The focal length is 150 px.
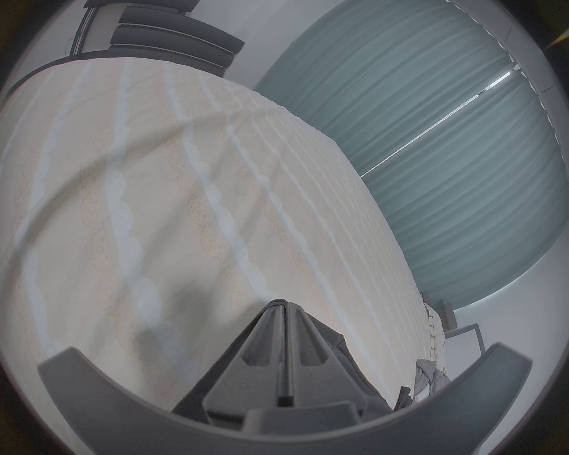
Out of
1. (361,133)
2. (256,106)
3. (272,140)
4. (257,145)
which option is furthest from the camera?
(361,133)

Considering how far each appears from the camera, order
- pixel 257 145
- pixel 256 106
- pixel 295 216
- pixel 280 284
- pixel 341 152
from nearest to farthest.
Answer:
1. pixel 280 284
2. pixel 295 216
3. pixel 257 145
4. pixel 256 106
5. pixel 341 152

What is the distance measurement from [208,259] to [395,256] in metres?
0.756

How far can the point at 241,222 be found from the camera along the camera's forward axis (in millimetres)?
140

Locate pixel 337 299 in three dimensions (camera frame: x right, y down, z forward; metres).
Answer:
(0.071, 0.094, 0.182)

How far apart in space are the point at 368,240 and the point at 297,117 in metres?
0.556

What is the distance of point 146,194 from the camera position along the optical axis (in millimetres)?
89

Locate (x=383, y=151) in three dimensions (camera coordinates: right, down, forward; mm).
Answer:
(816, -619, 1041)

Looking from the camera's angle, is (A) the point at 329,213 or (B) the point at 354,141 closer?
(A) the point at 329,213

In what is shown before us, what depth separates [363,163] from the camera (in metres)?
1.167

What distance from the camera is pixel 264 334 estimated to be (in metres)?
0.062

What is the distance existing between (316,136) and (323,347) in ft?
2.401

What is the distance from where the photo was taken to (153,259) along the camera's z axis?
78 millimetres

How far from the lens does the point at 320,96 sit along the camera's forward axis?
117.9cm

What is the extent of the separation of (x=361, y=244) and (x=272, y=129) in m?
0.326

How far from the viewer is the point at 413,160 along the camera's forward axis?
924 millimetres

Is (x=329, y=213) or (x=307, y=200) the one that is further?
(x=329, y=213)

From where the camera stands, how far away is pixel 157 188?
9.7 centimetres

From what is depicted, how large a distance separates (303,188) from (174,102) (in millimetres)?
240

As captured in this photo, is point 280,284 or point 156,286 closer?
point 156,286

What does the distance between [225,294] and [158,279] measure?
0.046 meters

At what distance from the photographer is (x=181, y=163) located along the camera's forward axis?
12.1cm

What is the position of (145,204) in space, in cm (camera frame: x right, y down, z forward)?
(-9.9, -1.6, 8.6)
